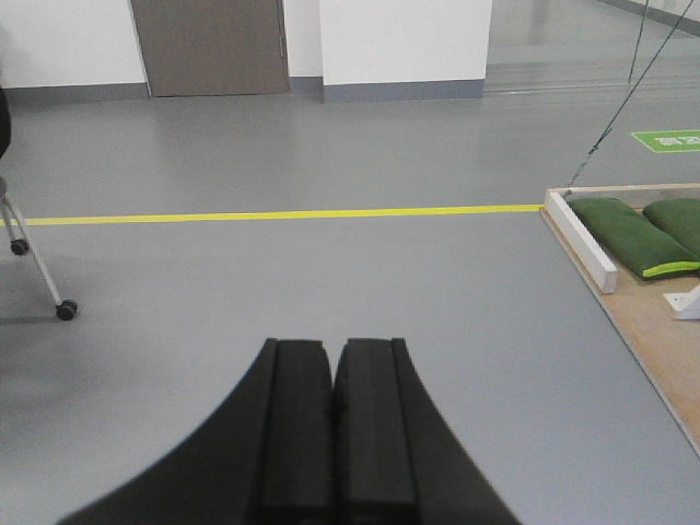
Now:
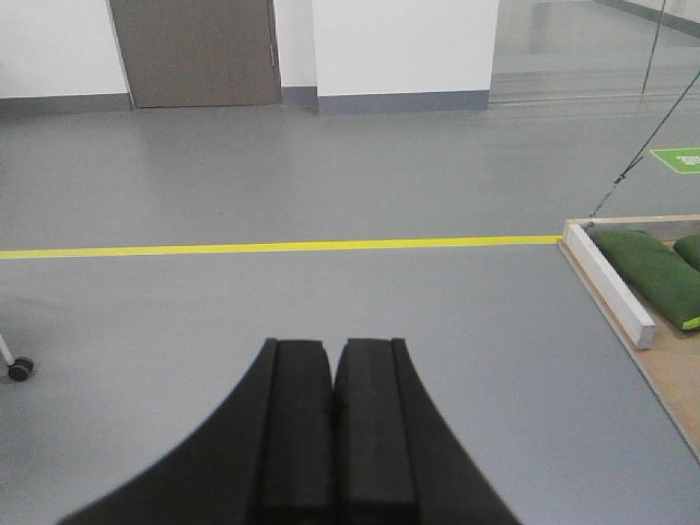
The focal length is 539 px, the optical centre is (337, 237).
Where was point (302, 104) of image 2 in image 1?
[309, 92]
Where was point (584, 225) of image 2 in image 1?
[563, 193]
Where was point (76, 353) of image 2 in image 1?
[114, 298]
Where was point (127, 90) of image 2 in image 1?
[145, 79]
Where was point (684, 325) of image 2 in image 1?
[644, 273]
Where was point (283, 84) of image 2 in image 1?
[291, 74]
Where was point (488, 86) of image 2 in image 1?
[483, 76]
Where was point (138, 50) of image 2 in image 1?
[155, 42]
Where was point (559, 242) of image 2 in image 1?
[541, 209]
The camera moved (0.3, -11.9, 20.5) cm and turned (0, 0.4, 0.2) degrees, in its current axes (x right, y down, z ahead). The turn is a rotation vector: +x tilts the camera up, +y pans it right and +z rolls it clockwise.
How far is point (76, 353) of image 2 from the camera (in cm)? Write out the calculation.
In image 1: (114, 298)
Lens distortion: small
Corrected for the turn = (114, 298) rotated by (0, -0.4, -0.2) degrees = (110, 299)
Parallax in y = 299 - 353 = -54 px
Pixels from centre = 299 - 237 = 62 px
Depth = (focal length × move down - pixels from centre × move ahead) / parallax = (539 × (-11.9) - 62 × 20.5) / (-54) = (-6414.1 - 1271) / (-54) = -7685.1 / (-54) = 142.3 cm
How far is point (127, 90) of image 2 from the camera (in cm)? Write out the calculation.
In image 1: (145, 79)
Lens distortion: small
Corrected for the turn = (145, 79) rotated by (0, -0.4, -0.2) degrees = (140, 79)
Parallax in x = 140 - 127 = 13 px
Pixels from centre = 140 - 337 = -197 px
Depth = (focal length × move right - pixels from centre × move ahead) / parallax = (539 × 0.3 - (-197) × 20.5) / 13 = (161.7 - (-4038.5)) / 13 = 4200.2 / 13 = 323.1 cm
